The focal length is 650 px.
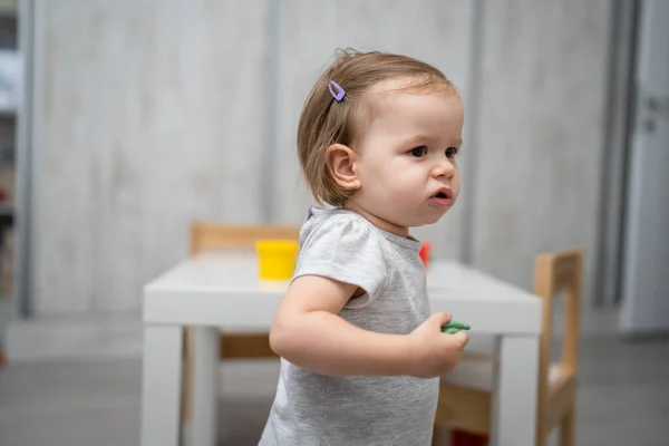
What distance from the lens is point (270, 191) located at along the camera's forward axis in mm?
2865

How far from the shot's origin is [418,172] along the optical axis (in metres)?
0.71

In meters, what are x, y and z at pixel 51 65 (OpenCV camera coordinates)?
(-1.14, -0.63, 2.63)

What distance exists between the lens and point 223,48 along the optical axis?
2.80 m

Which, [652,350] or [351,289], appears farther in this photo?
[652,350]

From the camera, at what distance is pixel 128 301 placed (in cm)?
275

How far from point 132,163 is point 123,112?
8.4 inches

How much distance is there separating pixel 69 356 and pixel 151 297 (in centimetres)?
191

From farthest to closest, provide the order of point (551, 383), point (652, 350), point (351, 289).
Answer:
point (652, 350)
point (551, 383)
point (351, 289)

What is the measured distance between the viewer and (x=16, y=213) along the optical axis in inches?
104

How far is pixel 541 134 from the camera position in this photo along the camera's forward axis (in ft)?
10.3

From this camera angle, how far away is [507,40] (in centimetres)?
308

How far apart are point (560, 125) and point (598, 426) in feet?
5.37

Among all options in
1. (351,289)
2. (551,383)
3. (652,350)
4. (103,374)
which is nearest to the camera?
(351,289)

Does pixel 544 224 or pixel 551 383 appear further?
pixel 544 224

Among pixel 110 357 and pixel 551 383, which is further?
pixel 110 357

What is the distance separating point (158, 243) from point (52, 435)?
3.59ft

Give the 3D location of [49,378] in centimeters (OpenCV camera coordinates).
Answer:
(-102, 56, 236)

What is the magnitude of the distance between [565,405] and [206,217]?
6.11 ft

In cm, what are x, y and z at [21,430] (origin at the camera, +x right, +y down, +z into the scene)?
(-86, 57, 181)

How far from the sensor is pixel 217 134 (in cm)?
280

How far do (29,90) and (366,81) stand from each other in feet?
7.53

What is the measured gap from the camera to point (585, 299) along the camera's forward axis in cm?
326
